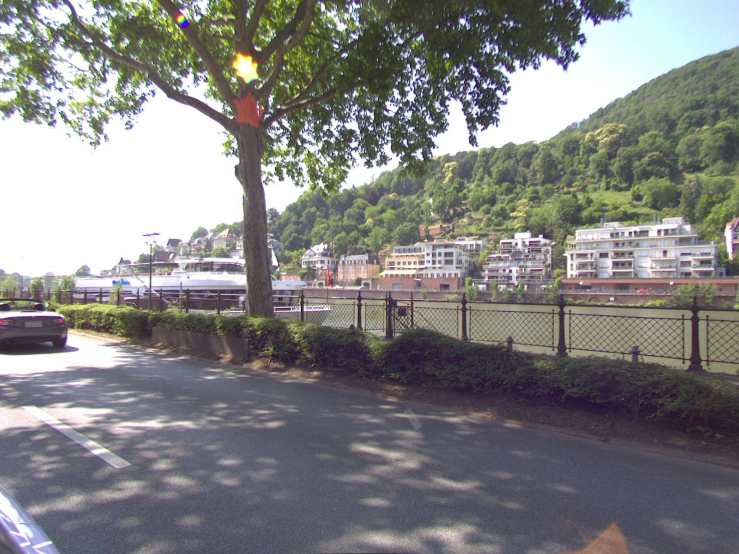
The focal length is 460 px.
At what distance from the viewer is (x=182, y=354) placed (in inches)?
422

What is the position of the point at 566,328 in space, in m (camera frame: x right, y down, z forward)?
(4.03, 1.02, 9.40)

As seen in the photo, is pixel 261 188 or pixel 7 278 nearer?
pixel 261 188

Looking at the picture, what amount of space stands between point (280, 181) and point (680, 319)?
669 inches

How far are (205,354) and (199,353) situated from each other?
0.17 m

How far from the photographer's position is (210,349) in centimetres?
1057

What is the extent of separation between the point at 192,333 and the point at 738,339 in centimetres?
1094

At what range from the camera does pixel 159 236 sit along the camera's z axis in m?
20.8

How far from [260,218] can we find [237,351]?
3.90 meters

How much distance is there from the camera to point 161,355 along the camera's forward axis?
1099cm

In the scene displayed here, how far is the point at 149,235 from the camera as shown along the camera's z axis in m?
20.8

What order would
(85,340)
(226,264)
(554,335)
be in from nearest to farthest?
(554,335)
(85,340)
(226,264)

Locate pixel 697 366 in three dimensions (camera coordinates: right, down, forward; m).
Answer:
(5.62, 1.49, 7.91)

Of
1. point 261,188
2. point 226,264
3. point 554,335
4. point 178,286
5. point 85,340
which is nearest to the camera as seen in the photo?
point 554,335

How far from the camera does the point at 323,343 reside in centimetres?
796

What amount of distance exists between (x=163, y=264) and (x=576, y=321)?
136ft

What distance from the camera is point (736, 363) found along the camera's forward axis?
7.43m

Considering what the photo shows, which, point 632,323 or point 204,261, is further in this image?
point 204,261

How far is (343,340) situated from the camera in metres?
7.65

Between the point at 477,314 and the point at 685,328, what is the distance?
4.04 m

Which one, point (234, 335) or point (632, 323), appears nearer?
point (632, 323)

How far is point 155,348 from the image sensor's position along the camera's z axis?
11.8m

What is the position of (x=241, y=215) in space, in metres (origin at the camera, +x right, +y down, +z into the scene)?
(-3.44, -1.61, 12.41)
